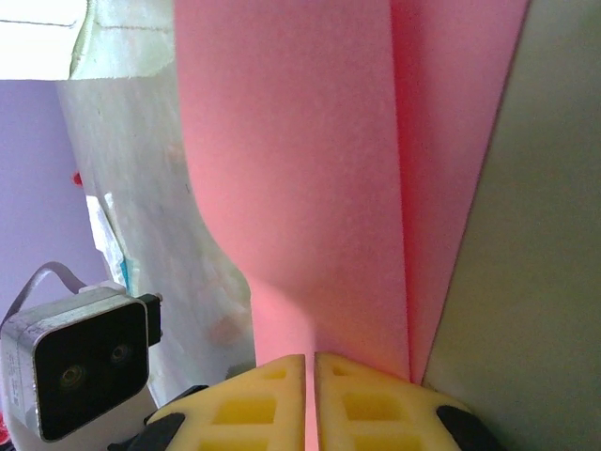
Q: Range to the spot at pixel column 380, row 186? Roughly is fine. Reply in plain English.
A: The spot at pixel column 380, row 186 is at a depth of 68 mm.
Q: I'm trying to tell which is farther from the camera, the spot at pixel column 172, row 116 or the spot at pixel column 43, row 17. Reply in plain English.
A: Of the spot at pixel column 172, row 116 and the spot at pixel column 43, row 17, the one with the larger depth is the spot at pixel column 43, row 17.
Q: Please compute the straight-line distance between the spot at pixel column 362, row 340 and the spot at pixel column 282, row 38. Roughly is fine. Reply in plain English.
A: The direct distance between the spot at pixel column 362, row 340 and the spot at pixel column 282, row 38 works out to 67 mm.
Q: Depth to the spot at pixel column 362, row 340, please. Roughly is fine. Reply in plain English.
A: The spot at pixel column 362, row 340 is at a depth of 81 mm.
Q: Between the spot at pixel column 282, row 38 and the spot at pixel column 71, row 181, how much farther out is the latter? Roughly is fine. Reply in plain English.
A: The range offset of the spot at pixel column 71, row 181 beyond the spot at pixel column 282, row 38 is 530 mm.
